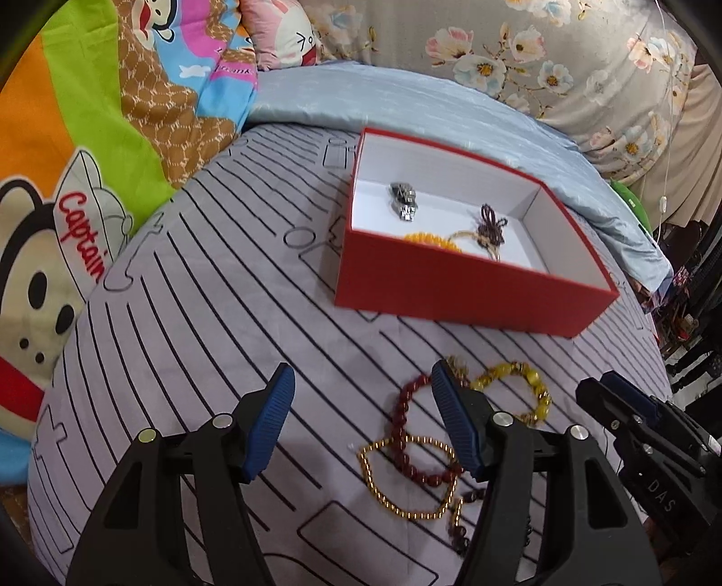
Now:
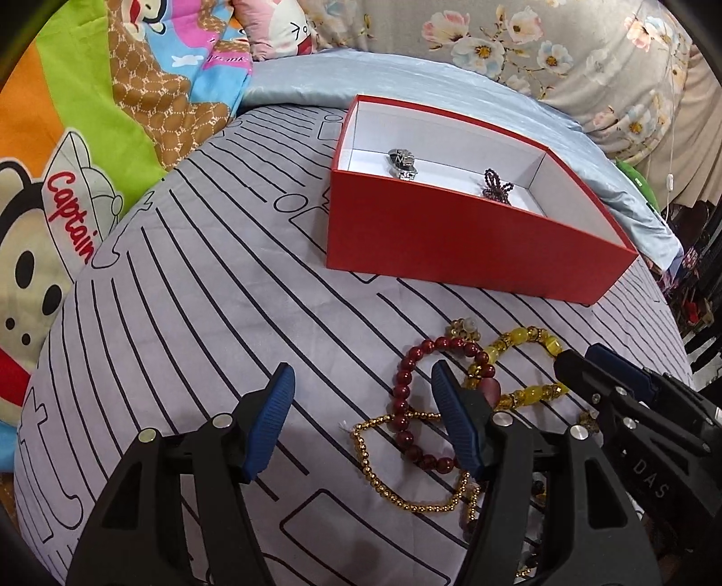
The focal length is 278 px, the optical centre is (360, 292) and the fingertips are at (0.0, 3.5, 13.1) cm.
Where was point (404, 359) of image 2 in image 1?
[401, 391]
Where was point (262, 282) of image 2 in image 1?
[276, 318]
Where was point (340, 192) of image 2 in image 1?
[353, 247]
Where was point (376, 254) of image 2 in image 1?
[379, 294]
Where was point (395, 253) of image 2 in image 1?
[397, 295]
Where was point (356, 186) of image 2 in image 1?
[368, 243]
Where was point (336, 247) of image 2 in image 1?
[344, 288]
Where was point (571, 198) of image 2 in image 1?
[562, 234]
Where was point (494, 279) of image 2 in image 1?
[484, 317]
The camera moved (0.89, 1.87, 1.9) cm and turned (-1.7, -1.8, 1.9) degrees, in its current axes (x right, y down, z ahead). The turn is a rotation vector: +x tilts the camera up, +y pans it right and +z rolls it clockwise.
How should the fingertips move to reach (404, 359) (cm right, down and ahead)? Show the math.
In image 1: (401, 391)
Lens distortion: too large to triangulate
Depth ≈ 13.3 cm
Right of the camera = (x - centre x) × depth / focal length = (404 - 360) × 13.3 / 278 = 2.1 cm
Down from the camera = (y - centre y) × depth / focal length = (359 - 292) × 13.3 / 278 = 3.2 cm
Offset = (right, down, depth) - fingertips = (2.1, 3.2, 13.3) - (0.0, 3.5, 13.1) = (2.1, -0.3, 0.2) cm
Would closing now pinch that exact spot? maybe
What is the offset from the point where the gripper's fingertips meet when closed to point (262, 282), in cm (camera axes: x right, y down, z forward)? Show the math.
In image 1: (276, 318)
Lens distortion: small
With the camera's turn undone = (276, 318) rotated by (1.7, 1.8, -1.9) degrees = (286, 312)
Shift in y = 312 - 282 = 30 px
Pixels from centre = 312 - 292 = 20 px
Depth = (focal length × move down - pixels from centre × move ahead) / shift = (278 × 1.87 - 20 × 1.9) / 30 = (519.86 - 38) / 30 = 481.86 / 30 = 16.1 cm
Right of the camera ≈ -6.0 cm
Down from the camera ≈ -0.6 cm
Offset = (right, down, depth) - fingertips = (-6.0, -0.6, 16.1) - (0.0, 3.5, 13.1) = (-6.0, -4.1, 3.0) cm
Would closing now pinch that exact spot? no
